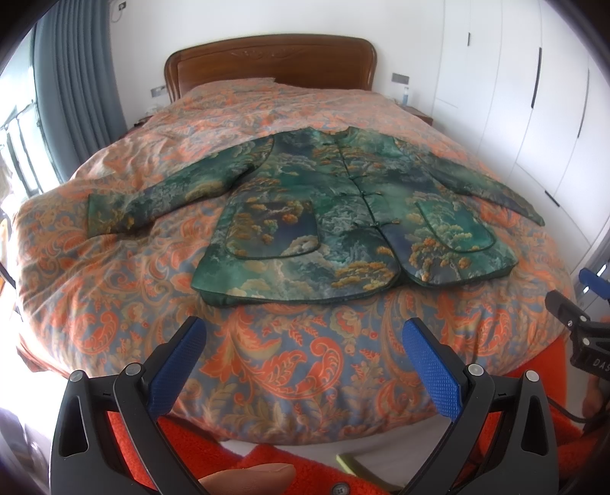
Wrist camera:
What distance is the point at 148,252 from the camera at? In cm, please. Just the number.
34.3

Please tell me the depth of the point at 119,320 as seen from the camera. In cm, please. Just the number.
23.0

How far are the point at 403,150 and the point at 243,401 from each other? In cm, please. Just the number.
68.4

